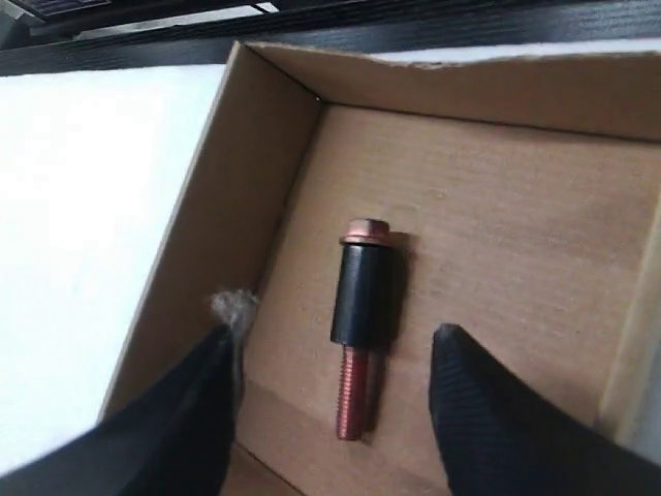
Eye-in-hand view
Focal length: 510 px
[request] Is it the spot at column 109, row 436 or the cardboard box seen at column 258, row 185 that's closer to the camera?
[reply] Of the cardboard box seen at column 258, row 185 and the spot at column 109, row 436, the one nearer the lens is the spot at column 109, row 436.
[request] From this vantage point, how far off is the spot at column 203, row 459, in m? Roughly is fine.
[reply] Relative to the camera, the spot at column 203, row 459 sits at a depth of 0.09 metres.
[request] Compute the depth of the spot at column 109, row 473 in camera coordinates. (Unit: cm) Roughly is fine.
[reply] The spot at column 109, row 473 appears at a camera distance of 6 centimetres.
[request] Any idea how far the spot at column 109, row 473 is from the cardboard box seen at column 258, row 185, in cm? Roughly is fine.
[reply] The cardboard box seen at column 258, row 185 lies at a distance from the spot at column 109, row 473 of about 16 centimetres.
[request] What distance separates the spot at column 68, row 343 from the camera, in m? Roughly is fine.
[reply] The spot at column 68, row 343 is at a depth of 0.29 metres.
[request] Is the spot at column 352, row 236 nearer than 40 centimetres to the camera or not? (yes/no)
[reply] yes
